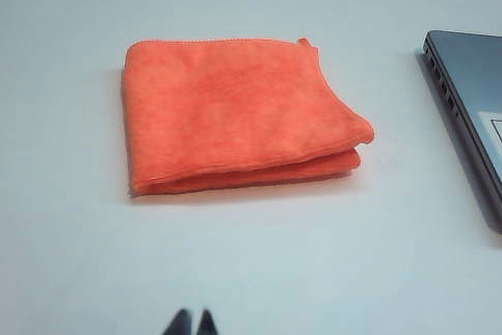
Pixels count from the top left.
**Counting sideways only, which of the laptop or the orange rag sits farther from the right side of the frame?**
the orange rag

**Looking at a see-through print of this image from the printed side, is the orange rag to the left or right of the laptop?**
left

